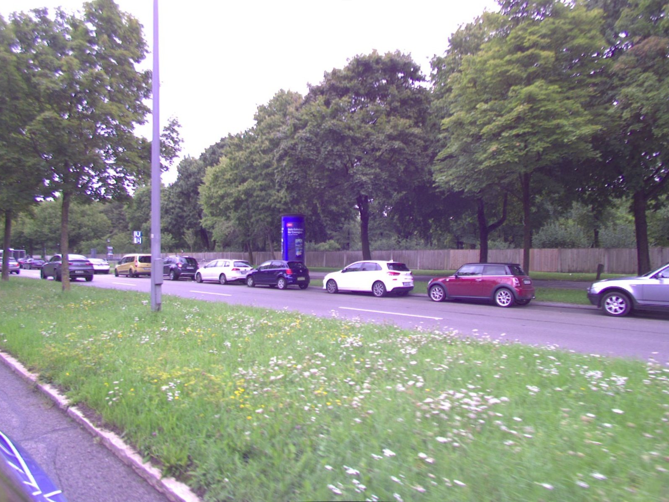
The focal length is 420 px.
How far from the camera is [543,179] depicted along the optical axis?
16864 millimetres

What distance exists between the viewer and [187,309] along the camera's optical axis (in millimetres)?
9936

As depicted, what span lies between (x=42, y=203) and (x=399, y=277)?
11.8 metres

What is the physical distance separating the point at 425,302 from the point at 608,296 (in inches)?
227

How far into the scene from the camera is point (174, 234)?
79028 mm

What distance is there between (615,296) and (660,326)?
180 centimetres

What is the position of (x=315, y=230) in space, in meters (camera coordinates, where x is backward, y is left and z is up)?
(-56.10, 2.61, 2.69)

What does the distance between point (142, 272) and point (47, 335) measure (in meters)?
28.2

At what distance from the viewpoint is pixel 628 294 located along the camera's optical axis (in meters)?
11.2

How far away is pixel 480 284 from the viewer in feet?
45.0

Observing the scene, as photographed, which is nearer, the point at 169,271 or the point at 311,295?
the point at 311,295

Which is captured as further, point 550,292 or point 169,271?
point 169,271

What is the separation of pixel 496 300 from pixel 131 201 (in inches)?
455

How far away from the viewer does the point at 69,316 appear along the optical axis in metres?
8.66

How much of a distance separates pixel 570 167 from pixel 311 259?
112ft

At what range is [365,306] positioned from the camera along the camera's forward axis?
1311 cm

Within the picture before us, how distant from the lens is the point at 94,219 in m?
72.4

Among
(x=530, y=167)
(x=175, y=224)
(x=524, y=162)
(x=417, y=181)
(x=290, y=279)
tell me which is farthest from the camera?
(x=175, y=224)

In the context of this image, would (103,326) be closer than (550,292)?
Yes

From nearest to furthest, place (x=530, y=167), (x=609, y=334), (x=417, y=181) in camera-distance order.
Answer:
(x=609, y=334), (x=530, y=167), (x=417, y=181)

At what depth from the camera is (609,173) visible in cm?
1732

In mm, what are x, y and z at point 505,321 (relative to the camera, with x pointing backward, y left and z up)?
(-9965, -4146, -1648)

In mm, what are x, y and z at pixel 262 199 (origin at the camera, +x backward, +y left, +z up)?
(-29695, 5044, 3517)
